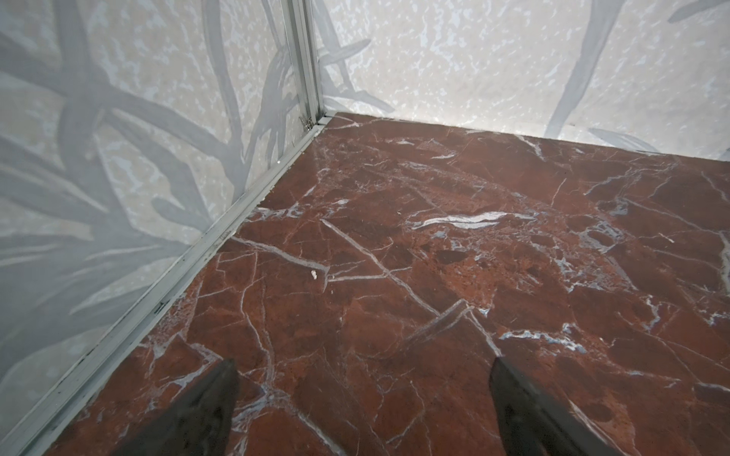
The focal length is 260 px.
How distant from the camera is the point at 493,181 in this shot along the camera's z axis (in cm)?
29.9

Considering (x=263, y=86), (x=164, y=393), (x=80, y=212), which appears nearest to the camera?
(x=164, y=393)

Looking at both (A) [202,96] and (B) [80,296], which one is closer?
(B) [80,296]

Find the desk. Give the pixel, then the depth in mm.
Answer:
(434, 236), 245 mm

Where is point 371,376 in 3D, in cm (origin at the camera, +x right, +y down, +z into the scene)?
(0.5, 9.1, 16.8)

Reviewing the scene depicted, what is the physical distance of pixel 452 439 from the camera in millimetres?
145

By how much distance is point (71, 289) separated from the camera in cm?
21.3

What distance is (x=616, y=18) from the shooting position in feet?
0.957

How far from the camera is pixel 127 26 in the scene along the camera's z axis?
8.40 inches

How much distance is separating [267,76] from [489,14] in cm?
30.6

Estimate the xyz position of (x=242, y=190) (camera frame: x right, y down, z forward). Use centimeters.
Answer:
(-17.5, -4.9, 37.1)

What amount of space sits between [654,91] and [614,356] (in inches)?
13.46

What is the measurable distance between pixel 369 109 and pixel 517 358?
0.405m

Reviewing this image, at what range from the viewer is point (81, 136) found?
0.658ft

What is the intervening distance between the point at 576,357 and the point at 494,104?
0.337 m

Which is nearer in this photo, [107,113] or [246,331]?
[246,331]

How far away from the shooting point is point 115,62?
0.211 meters

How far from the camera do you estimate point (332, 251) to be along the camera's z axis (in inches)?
9.34
